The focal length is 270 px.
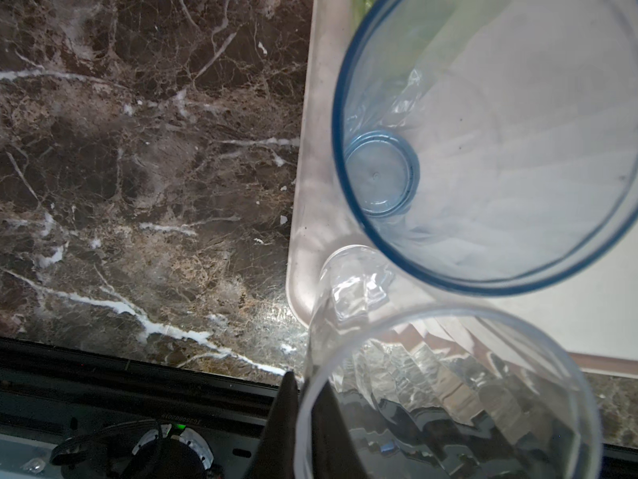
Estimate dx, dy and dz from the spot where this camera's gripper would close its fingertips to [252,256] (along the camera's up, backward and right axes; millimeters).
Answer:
(35, -121, -48)

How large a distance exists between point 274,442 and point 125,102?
0.806ft

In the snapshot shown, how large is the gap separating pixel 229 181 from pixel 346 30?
136 millimetres

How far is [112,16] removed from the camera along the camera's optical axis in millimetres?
193

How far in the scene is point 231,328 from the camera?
22.3cm

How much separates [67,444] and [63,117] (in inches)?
10.02

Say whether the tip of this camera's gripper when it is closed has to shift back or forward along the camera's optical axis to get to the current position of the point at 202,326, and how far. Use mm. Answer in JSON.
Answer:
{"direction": "forward", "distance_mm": 127}

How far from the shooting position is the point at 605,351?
0.227 meters

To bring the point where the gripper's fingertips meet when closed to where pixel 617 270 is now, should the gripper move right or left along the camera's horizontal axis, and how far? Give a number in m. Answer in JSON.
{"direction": "right", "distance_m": 0.231}

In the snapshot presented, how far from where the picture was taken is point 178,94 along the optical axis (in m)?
0.201

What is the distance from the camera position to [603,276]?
22.0 cm

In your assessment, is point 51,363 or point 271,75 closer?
point 271,75

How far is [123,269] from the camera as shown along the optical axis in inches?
8.49

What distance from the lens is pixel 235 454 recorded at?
228mm

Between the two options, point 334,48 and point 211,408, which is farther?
point 211,408

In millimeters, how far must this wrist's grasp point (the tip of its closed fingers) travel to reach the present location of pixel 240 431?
177

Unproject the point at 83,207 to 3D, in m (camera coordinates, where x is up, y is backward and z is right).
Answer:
(0.025, -0.209, -0.195)

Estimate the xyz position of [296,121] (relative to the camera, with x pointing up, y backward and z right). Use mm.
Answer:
(86, -205, -19)

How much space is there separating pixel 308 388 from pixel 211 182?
174 millimetres

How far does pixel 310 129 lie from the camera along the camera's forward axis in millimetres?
202

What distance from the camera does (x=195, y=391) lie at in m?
0.229

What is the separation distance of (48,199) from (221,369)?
195 mm

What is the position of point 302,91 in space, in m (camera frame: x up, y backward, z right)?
(0.106, -0.202, -0.013)

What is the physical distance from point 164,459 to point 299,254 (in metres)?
0.175
